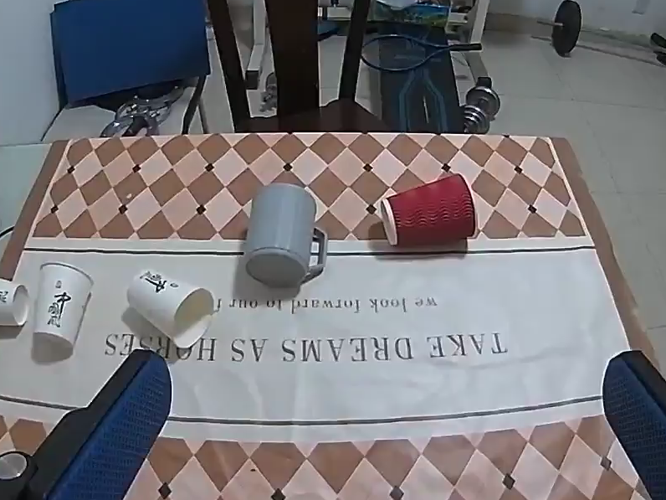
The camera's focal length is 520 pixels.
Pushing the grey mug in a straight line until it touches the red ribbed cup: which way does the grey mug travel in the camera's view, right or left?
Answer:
right
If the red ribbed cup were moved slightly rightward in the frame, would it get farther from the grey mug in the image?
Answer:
yes
